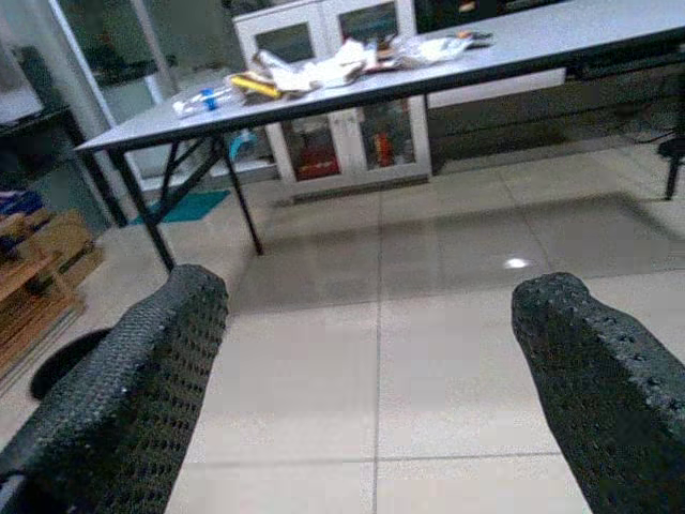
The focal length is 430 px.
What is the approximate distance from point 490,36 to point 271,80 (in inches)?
19.63

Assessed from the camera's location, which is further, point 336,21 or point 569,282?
point 336,21

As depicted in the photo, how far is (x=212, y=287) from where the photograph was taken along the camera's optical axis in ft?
0.321

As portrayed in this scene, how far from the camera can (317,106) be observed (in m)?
0.886

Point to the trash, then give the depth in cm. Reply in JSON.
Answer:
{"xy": [320, 71], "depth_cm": 95.8}

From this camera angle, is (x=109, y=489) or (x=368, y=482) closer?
(x=109, y=489)

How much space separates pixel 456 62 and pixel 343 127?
106.7 centimetres

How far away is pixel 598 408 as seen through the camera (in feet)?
0.234

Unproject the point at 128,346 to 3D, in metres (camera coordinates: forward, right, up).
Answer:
(0.065, -0.032, -0.014)

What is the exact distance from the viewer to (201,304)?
0.279ft

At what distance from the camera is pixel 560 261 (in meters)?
1.368

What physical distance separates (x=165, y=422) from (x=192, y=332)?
17 millimetres

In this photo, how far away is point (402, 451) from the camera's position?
958 millimetres

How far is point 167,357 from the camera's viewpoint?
7.1 cm

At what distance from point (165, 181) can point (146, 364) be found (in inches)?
47.47

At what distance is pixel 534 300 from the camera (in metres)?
0.091

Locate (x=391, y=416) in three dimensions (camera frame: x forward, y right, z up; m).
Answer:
(1.036, 0.118, -0.393)
